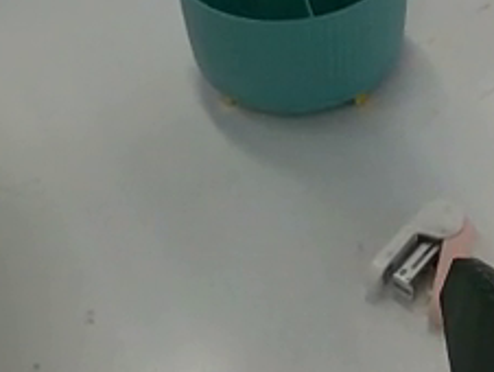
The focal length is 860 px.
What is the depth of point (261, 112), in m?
0.581
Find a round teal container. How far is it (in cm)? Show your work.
Pixel: (298, 20)
Endpoints: (180, 0), (405, 0)
Size in the image = 405 − 180 = 225 px
True size ≈ 13.8 cm
Distance from the camera = focal length × true size ÷ size in the image = 860 × 13.8 ÷ 225 = 52.7 cm
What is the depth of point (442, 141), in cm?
54.4
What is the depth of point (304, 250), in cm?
50.2
